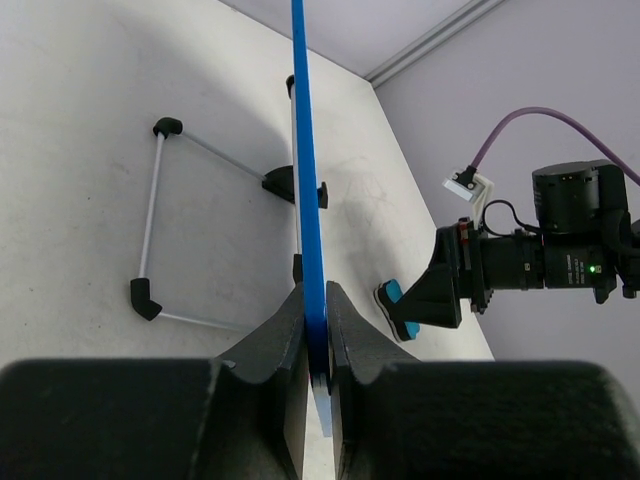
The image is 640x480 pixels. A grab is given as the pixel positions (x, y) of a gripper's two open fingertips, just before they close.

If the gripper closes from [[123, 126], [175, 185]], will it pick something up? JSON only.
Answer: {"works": false, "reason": "misses"}

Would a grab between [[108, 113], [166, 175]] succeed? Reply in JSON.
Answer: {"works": false, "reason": "misses"}

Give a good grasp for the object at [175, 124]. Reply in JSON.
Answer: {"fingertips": [[150, 109], [179, 150]]}

